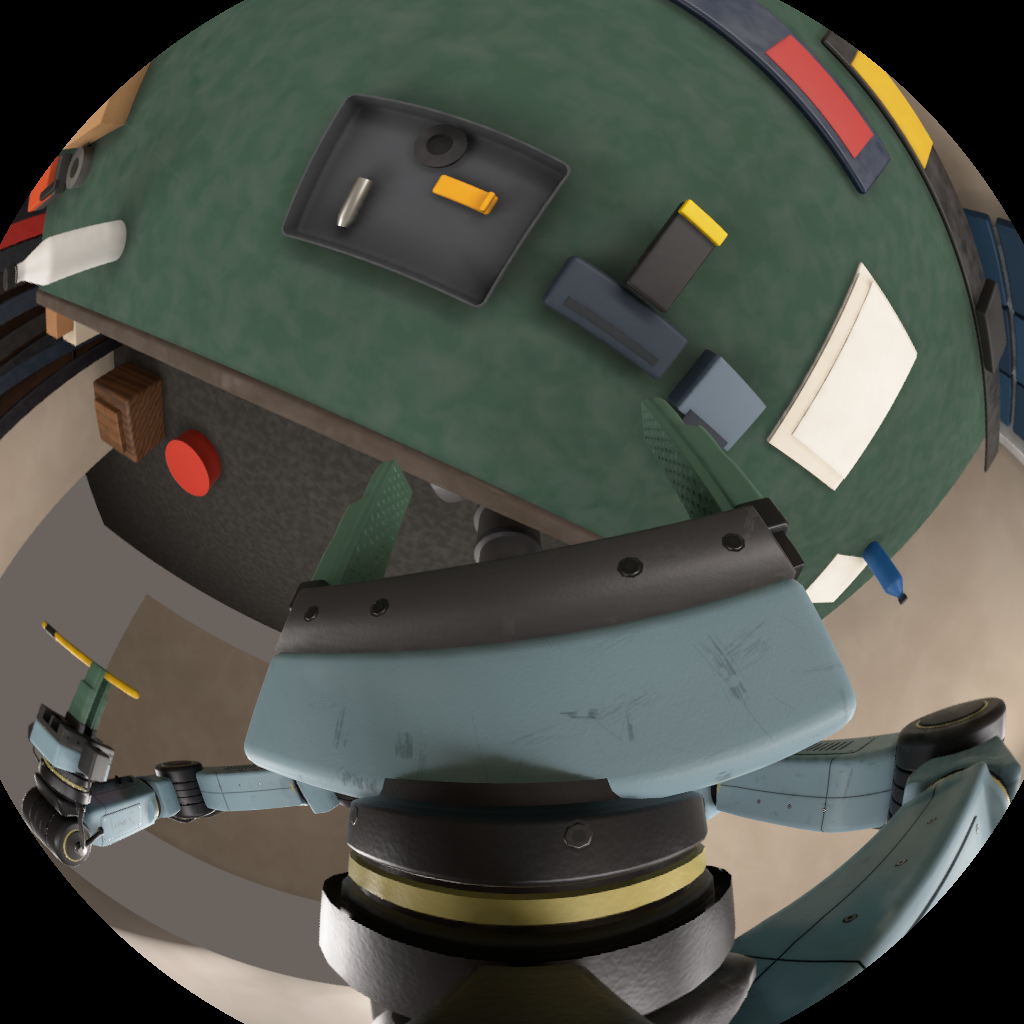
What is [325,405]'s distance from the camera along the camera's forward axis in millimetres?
382

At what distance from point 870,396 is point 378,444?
0.742 meters

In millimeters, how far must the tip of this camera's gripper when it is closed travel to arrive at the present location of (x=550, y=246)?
265

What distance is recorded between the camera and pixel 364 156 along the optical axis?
0.193 m

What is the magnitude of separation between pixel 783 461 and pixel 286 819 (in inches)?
175.91

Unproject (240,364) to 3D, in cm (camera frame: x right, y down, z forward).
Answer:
(-35.9, -19.5, 33.3)

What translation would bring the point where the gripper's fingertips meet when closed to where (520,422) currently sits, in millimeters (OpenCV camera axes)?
(7, -77, 251)

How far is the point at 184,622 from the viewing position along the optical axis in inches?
105.92

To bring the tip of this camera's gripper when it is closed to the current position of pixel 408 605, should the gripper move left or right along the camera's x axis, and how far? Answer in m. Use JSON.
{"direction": "left", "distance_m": 0.024}

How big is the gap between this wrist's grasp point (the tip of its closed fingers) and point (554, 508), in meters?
0.339

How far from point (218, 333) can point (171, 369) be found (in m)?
1.575

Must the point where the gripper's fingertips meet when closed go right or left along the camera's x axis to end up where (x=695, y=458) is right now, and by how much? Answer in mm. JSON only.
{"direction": "right", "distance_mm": 54}

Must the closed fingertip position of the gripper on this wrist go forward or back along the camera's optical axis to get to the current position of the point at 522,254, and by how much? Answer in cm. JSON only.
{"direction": "forward", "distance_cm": 12.8}

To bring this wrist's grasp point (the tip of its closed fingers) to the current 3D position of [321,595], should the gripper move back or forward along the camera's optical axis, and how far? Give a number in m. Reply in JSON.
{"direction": "back", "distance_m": 0.075}

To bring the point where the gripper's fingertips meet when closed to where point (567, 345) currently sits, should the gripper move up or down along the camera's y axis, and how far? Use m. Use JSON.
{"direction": "up", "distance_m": 0.149}

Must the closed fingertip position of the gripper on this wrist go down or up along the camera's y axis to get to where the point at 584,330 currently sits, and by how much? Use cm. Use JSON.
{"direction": "up", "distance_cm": 16.3}

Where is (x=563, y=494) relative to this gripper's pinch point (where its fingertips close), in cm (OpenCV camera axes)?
(6.7, 0.5, 31.8)

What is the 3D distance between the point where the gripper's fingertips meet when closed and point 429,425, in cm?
28.4

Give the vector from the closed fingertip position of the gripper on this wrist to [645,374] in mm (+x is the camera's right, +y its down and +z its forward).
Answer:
(149, -128, 206)

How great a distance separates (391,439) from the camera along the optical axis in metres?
0.416
